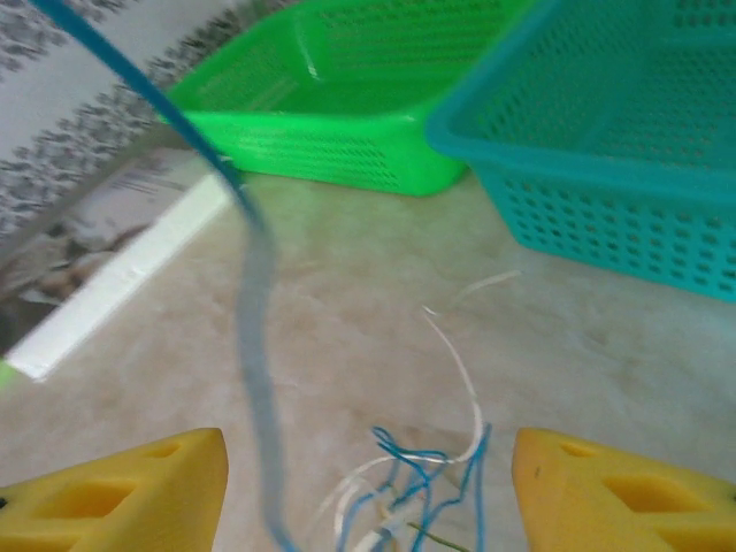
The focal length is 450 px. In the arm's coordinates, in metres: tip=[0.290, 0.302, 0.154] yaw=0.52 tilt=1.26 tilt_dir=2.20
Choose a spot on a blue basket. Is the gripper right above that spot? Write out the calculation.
Blue basket: at (593, 125)
Spot straight below the gripper: below the picture
Gap right in the picture ≈ 0.147 m
Gap up in the picture ≈ 0.299 m
Picture right, in the arm's axes = (cos(yaw), sin(yaw)) = (cos(0.52), sin(0.52)) = (0.868, 0.497)
Picture up, in the arm's axes = (-sin(yaw), cos(yaw)) = (-0.497, 0.868)
Move = gap right * picture right + gap up * picture up = 0.147 * (0.868, 0.497) + 0.299 * (-0.497, 0.868) = (-0.021, 0.333) m
Target = tip + move = (0.290, 0.302) + (-0.021, 0.333) = (0.269, 0.635) m
Distance to move = sqrt((-0.021)^2 + 0.333^2) = 0.334 m
Lined up (within 0.02 m)? 0.334 >= 0.02, so no
